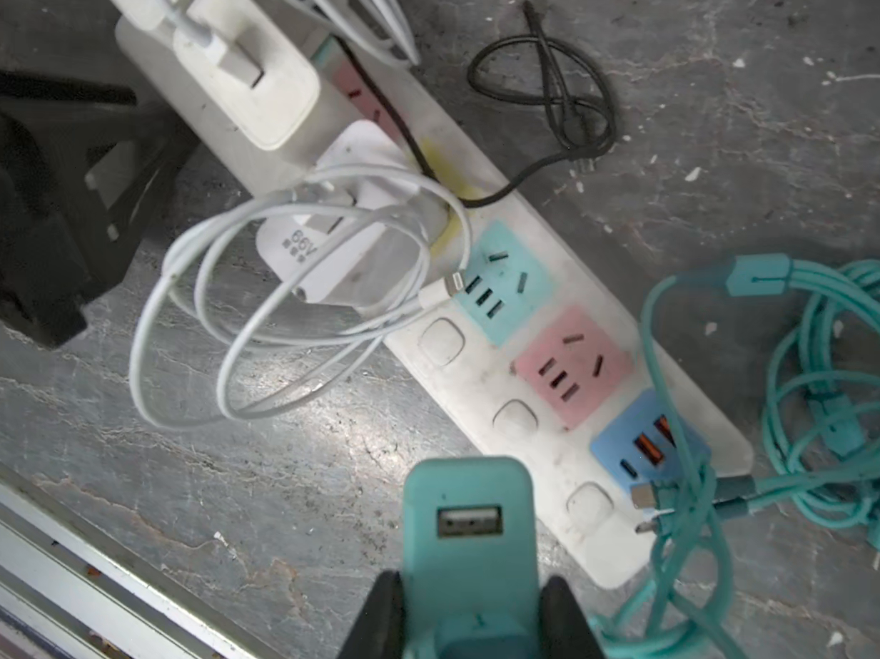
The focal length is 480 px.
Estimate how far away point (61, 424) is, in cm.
25.0
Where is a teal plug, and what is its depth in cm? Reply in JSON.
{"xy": [469, 524], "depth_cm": 9.1}
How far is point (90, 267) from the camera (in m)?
0.179
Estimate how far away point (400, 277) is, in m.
0.171
